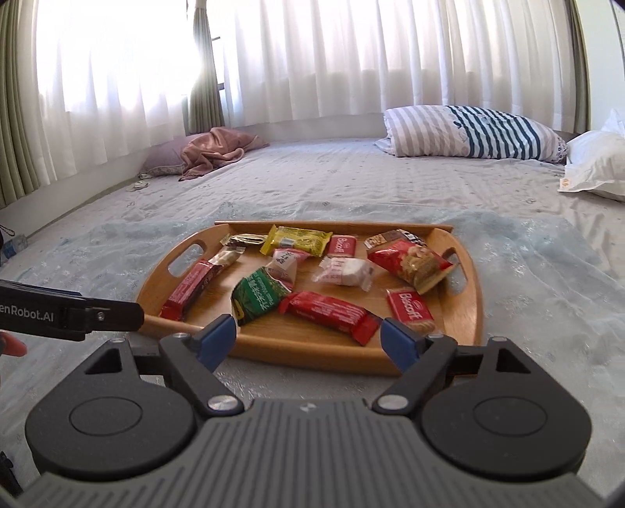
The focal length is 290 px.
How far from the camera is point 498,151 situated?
943 millimetres

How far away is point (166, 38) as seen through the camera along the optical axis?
1134 mm

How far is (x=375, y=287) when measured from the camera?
298 mm

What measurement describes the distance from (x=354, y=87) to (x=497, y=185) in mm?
1057

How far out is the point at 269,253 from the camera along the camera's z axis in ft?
1.19

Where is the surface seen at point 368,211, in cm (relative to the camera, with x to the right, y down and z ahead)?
(9.8, -6.3, 47.7)

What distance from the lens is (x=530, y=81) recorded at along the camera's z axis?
3.420ft

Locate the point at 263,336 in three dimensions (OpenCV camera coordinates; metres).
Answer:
(-0.041, 0.077, 0.249)

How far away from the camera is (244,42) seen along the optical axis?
137.5 centimetres

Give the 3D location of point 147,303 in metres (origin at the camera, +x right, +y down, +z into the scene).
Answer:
(-0.178, 0.059, 0.281)

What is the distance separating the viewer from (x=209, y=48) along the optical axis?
1335mm

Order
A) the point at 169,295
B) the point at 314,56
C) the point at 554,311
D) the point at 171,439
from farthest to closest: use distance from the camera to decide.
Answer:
the point at 314,56 → the point at 169,295 → the point at 554,311 → the point at 171,439

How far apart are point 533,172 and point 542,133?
1.213ft

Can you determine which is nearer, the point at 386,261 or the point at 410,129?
the point at 386,261

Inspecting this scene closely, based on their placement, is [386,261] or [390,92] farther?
[390,92]

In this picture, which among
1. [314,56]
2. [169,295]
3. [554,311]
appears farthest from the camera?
[314,56]

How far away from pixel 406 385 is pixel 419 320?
18.7 cm

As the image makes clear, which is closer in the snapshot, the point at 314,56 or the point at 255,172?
the point at 255,172

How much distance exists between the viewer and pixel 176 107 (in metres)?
1.32

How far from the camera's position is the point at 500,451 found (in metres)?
0.04

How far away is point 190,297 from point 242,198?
0.42 m

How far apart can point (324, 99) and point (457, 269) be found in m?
1.45

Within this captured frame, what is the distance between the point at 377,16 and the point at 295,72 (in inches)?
22.27
